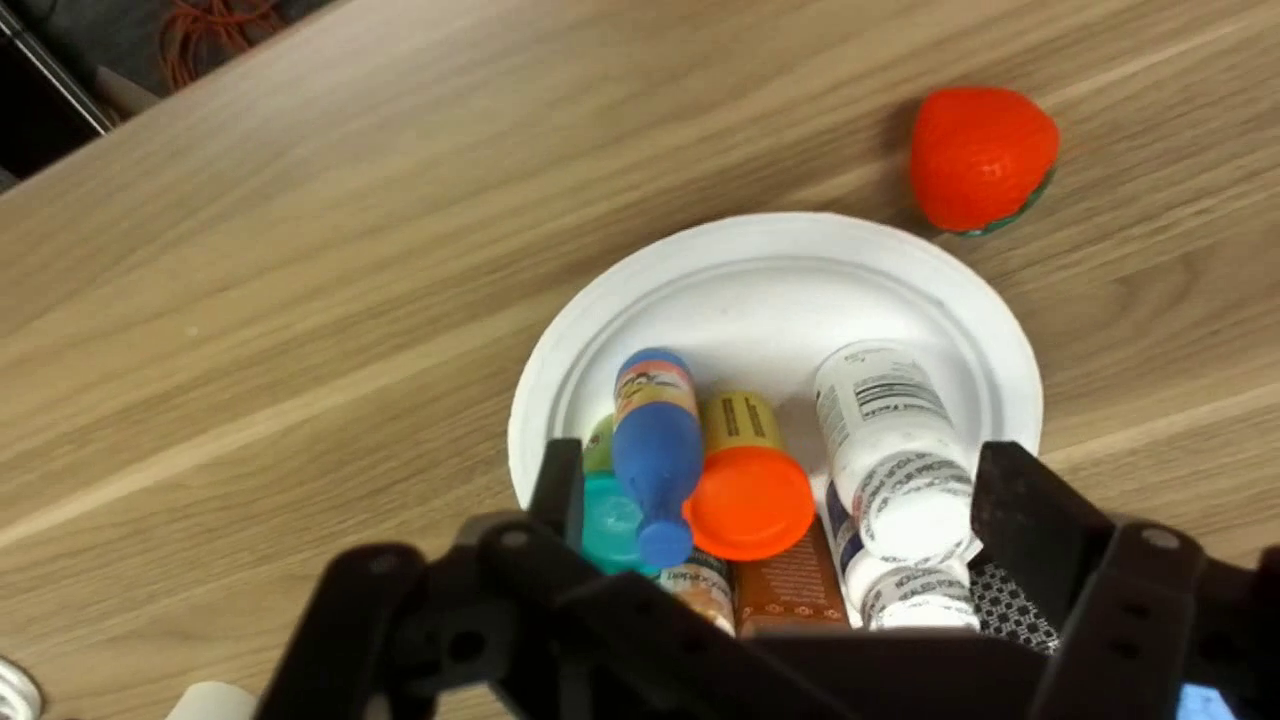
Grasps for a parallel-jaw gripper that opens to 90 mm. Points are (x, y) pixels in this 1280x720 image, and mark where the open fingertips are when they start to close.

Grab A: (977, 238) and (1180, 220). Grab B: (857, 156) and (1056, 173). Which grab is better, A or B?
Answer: B

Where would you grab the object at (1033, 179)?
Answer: [[893, 231], [1041, 62]]

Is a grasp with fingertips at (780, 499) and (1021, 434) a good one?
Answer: Yes

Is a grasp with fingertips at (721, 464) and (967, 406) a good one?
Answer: No

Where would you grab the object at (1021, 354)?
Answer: [[554, 499], [766, 491]]

